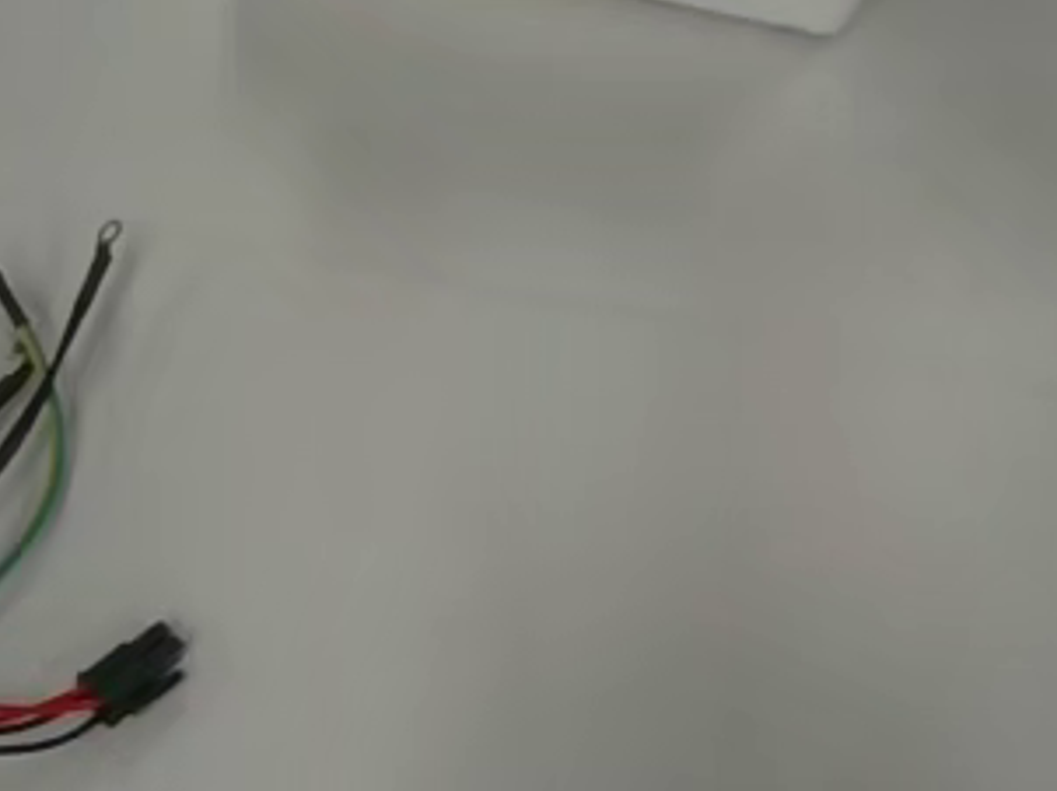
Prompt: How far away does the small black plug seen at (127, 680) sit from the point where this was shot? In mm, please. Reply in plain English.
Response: The camera is 342 mm from the small black plug seen at (127, 680).

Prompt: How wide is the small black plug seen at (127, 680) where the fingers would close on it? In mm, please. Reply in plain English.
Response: 17 mm or so.

